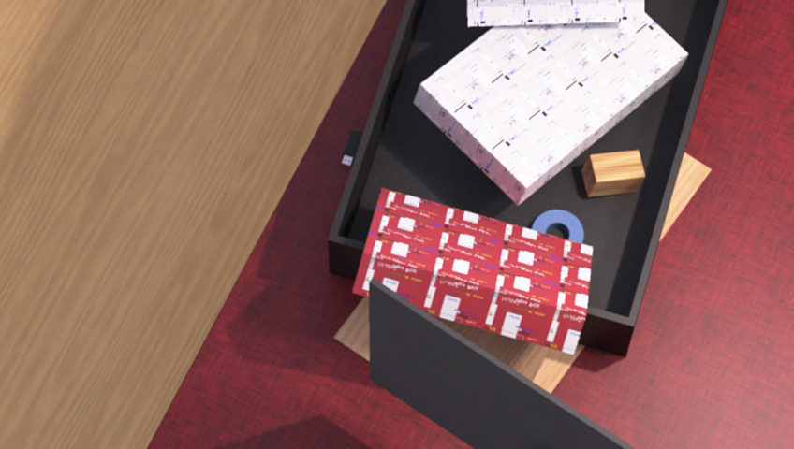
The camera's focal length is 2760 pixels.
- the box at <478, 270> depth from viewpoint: 341 cm
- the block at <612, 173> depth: 358 cm
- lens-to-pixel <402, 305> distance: 311 cm
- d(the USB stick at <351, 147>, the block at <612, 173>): 35 cm
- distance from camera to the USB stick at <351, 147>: 365 cm
